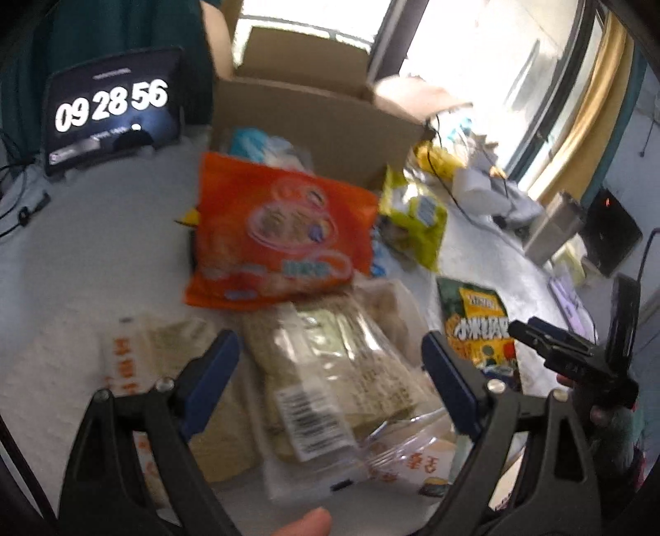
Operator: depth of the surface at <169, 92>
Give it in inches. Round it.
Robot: 10
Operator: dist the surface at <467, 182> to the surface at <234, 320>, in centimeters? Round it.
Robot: 41
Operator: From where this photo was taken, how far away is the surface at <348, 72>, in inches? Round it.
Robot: 16
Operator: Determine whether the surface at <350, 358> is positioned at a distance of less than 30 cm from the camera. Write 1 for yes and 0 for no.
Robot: 1
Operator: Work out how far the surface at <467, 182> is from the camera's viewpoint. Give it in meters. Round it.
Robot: 0.37
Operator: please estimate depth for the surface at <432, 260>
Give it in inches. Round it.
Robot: 10
